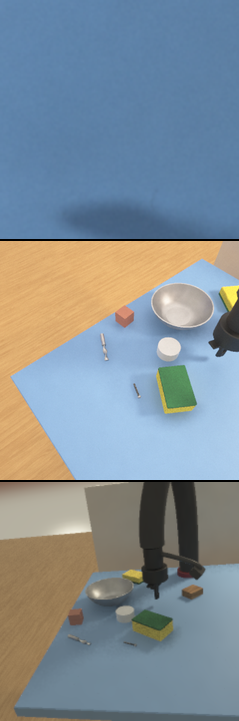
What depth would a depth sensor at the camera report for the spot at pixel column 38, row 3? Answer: 4.9 in
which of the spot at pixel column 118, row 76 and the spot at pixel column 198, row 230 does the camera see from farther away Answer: the spot at pixel column 198, row 230
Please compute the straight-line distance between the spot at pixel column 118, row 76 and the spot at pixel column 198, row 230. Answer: 2.5 in
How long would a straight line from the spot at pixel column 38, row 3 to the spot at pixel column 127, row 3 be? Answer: 0.7 in
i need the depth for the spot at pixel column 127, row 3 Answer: 5.1 in
